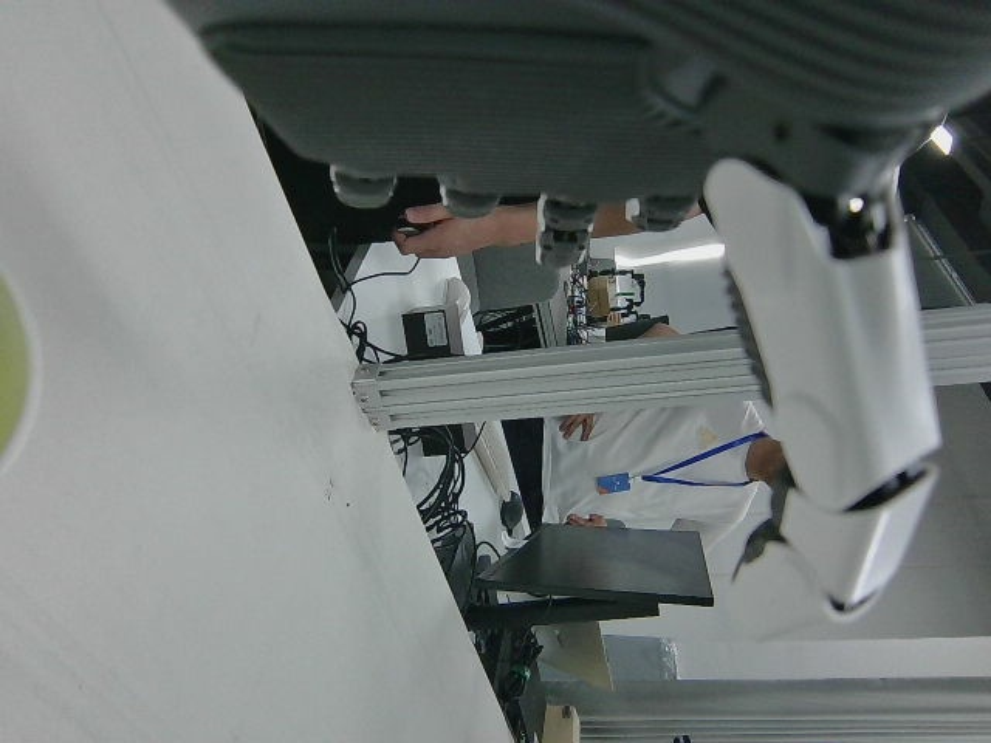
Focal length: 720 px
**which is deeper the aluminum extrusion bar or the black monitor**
the black monitor

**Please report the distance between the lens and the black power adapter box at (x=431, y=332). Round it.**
about 1.09 m

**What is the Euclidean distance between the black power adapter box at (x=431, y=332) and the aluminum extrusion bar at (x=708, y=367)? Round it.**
about 0.53 m

